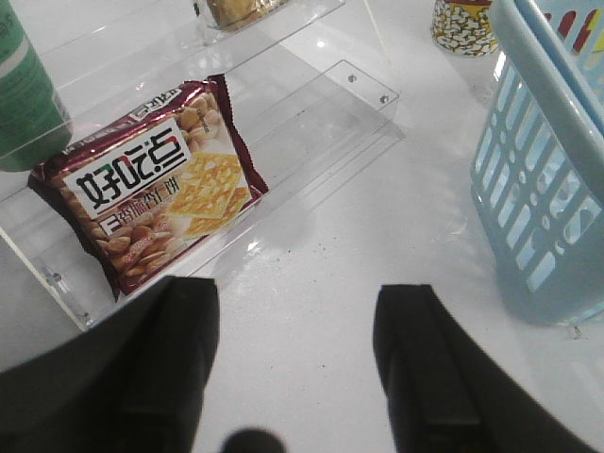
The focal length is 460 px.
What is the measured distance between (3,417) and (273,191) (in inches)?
14.79

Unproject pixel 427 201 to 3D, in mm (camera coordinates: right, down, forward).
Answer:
(116, -4, 429)

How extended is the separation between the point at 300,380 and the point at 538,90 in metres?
0.245

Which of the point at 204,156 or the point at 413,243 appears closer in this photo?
the point at 204,156

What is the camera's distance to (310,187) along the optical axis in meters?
0.439

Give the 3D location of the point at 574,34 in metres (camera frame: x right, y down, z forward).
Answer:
(0.204, -0.129, 0.351)

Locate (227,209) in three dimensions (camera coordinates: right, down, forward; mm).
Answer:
(-62, 4, 382)

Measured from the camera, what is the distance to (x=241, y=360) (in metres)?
0.345

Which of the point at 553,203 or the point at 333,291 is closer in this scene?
the point at 553,203

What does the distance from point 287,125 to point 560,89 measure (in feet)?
0.935

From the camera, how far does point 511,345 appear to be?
1.162ft

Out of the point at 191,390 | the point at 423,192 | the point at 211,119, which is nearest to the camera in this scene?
the point at 191,390

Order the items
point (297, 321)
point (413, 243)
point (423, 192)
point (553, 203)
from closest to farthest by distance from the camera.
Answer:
point (553, 203) < point (297, 321) < point (413, 243) < point (423, 192)

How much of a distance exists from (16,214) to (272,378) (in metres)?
0.273

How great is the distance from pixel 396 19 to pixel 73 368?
600 millimetres

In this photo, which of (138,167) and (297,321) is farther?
(297,321)

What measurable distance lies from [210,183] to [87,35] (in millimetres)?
341

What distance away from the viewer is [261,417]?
323mm

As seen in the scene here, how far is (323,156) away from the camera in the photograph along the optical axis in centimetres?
46.1

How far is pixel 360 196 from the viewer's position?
17.04 inches

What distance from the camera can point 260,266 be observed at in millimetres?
389

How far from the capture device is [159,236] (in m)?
0.344

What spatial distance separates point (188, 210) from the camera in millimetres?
353
